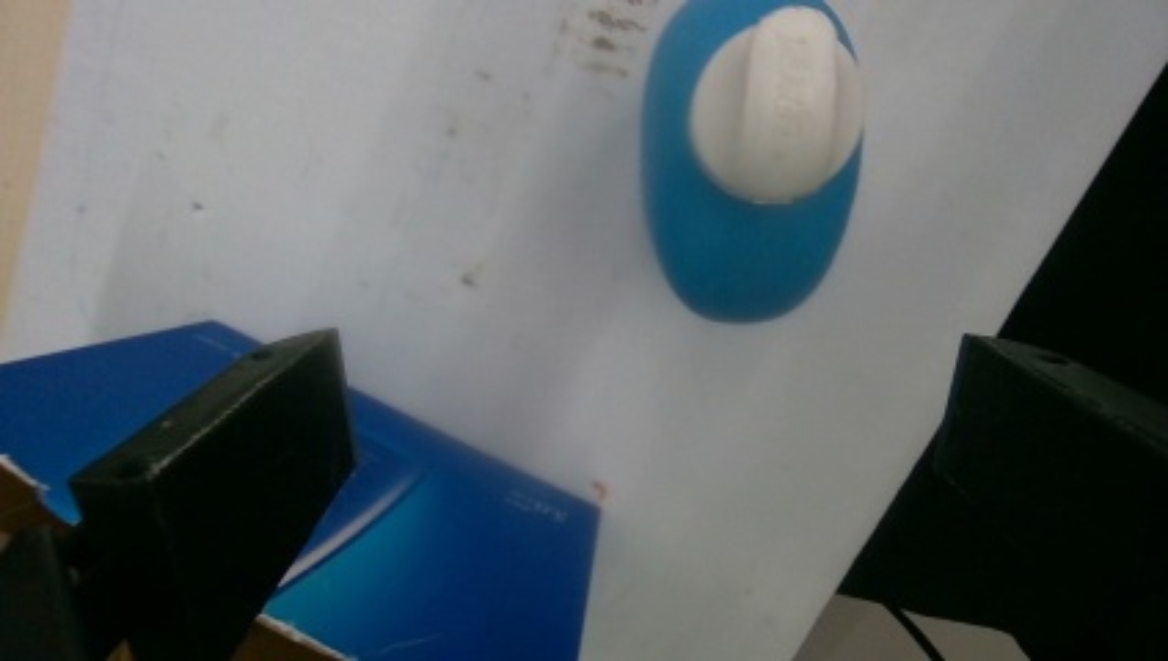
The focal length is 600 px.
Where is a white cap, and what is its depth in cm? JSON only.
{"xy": [775, 114], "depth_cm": 10.7}
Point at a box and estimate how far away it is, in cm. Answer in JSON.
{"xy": [439, 571], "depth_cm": 23.2}
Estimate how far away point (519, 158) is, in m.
0.304
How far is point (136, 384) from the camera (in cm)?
24.9
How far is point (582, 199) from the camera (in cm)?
30.5
